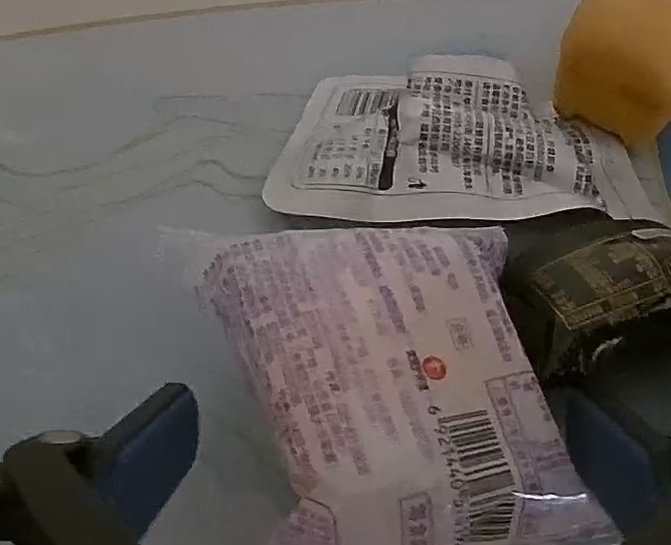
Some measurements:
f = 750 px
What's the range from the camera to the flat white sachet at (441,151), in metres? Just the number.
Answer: 0.212
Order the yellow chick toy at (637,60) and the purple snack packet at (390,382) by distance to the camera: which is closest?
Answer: purple snack packet
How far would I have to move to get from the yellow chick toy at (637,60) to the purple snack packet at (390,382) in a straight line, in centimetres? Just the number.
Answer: 13.9
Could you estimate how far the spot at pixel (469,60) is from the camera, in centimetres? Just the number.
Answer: 23.1
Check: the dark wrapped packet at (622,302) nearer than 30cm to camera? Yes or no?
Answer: Yes
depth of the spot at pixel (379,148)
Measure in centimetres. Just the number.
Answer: 21.3
